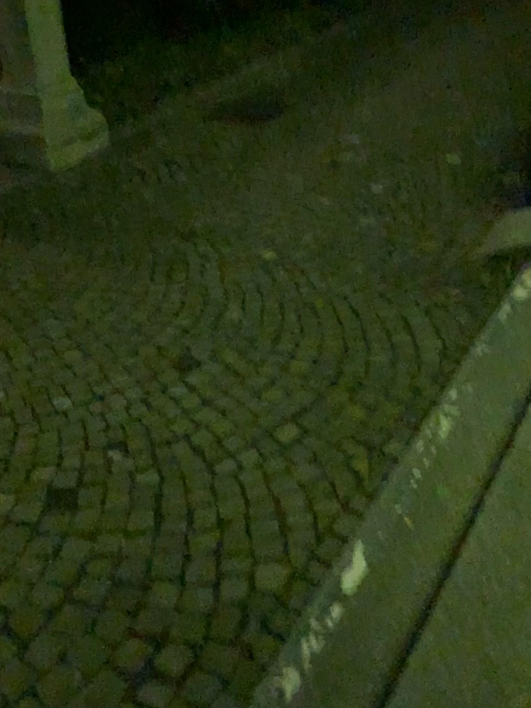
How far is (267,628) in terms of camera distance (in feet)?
6.84

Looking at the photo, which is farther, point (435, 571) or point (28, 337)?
point (28, 337)

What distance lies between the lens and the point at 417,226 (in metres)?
4.22

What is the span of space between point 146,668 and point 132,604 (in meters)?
0.21

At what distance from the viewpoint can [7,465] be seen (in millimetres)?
2722

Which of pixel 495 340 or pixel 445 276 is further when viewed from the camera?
pixel 445 276

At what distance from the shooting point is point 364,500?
8.03 ft

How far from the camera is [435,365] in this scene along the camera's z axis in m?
3.08

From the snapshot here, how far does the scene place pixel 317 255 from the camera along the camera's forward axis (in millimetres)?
3978

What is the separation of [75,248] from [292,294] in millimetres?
1341

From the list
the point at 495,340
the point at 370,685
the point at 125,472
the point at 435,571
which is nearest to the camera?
the point at 370,685

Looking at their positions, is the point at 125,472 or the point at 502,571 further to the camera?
the point at 125,472

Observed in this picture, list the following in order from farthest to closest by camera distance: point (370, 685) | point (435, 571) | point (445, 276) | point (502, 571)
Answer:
point (445, 276) > point (435, 571) > point (502, 571) > point (370, 685)

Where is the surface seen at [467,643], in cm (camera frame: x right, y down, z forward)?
(47, 67, 180)

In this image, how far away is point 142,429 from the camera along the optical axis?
2.87 metres

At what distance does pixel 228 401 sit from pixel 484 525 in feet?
3.93

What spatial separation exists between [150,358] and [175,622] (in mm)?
1356

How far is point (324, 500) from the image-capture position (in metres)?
2.48

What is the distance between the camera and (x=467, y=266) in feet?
12.4

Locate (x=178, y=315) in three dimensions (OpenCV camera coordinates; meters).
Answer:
(-0.41, -0.18, 3.54)

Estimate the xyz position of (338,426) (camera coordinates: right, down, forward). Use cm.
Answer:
(27, 27, 282)

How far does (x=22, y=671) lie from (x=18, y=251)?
2.70 metres

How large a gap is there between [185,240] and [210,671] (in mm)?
2620
